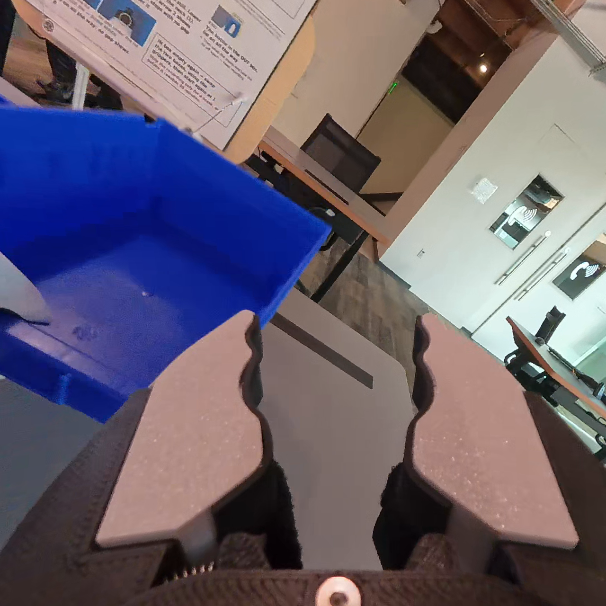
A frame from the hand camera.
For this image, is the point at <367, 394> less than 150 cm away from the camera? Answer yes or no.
Yes.
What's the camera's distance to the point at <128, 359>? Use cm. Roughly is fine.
28 cm from the camera.
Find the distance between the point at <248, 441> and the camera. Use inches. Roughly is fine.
The depth is 3 in.
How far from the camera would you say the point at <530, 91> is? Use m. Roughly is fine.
Close to 4.03 m.
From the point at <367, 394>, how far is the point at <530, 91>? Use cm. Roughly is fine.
Around 472 cm.
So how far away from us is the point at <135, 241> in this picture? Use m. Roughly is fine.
Around 0.41 m.
